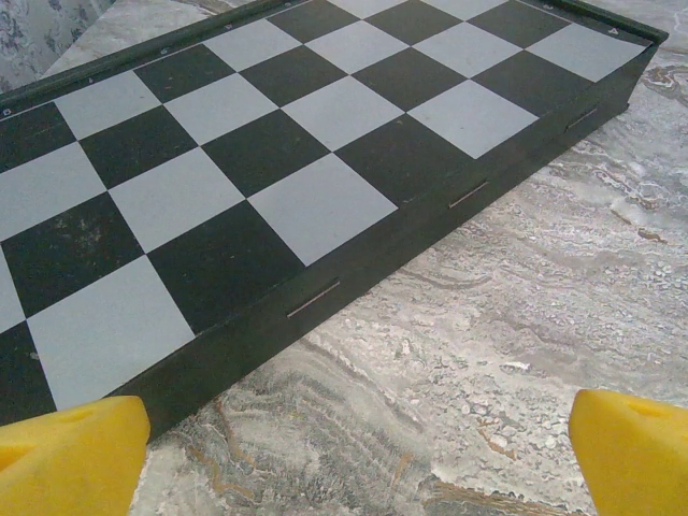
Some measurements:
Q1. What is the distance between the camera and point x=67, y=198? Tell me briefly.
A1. 0.163m or so.

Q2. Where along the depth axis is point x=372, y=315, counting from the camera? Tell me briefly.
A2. Estimated at 0.172m.

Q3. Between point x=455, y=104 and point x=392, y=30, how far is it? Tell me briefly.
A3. Close to 0.073m.

